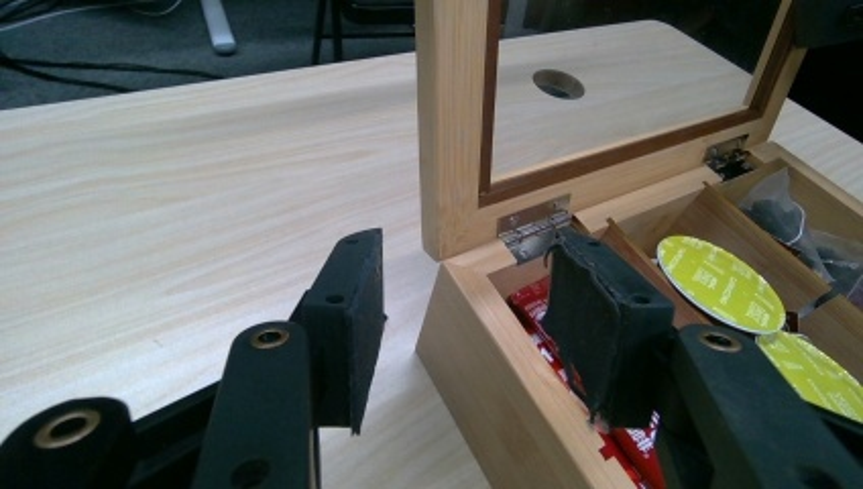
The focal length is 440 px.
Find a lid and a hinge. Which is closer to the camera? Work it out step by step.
Lid: pixel (597, 115), depth ≈ 38.4 cm
Hinge: pixel (528, 227), depth ≈ 18.1 cm
Compare the depths: 18.1 < 38.4
Closer: hinge
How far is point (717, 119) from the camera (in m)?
0.230
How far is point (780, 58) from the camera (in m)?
0.225
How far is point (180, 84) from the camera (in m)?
1.310
